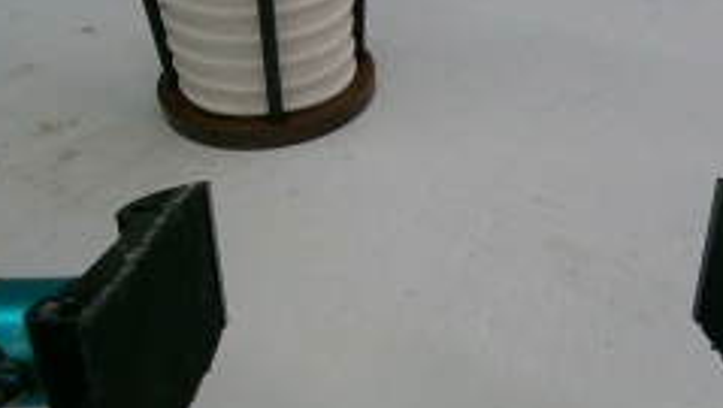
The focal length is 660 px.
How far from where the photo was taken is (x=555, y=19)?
392 mm

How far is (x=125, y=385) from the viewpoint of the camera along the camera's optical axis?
80 millimetres

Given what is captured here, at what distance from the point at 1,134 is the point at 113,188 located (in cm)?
8.4

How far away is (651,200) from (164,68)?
0.229 metres

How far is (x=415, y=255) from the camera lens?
0.785ft

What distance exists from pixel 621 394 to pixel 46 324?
0.536ft

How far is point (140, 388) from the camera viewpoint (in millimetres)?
83

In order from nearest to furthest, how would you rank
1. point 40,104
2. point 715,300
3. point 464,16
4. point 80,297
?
1. point 80,297
2. point 715,300
3. point 40,104
4. point 464,16

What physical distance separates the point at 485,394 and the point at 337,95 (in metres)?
0.171

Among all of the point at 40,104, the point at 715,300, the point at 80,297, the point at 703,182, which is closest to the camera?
the point at 80,297

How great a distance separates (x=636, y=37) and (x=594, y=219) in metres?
0.171

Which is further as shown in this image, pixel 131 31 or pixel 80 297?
pixel 131 31

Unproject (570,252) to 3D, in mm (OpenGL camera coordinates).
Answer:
(76, -18, -234)

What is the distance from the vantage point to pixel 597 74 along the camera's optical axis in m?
0.338

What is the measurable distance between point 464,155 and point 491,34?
0.126 metres

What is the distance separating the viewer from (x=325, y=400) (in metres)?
0.192

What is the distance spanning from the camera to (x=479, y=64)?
35.4 cm

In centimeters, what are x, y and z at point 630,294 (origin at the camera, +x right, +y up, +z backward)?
(9.2, -3.1, -21.6)

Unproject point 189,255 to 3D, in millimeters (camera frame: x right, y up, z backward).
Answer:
(-25, -8, -99)

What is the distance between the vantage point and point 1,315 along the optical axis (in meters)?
0.082

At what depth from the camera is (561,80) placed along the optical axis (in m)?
0.335

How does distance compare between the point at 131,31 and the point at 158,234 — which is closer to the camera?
the point at 158,234
